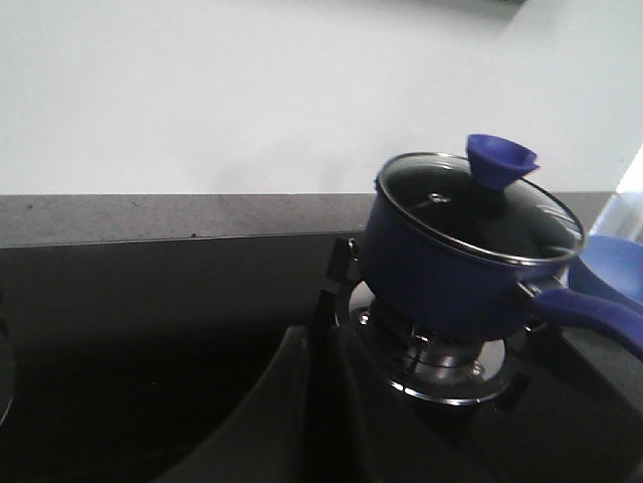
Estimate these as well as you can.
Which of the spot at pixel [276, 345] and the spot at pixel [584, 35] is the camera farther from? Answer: the spot at pixel [584, 35]
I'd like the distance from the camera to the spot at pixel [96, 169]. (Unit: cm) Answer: ~53.8 centimeters
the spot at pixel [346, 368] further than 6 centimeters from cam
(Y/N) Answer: Y
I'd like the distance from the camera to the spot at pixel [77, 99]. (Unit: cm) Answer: ~48.9 centimeters
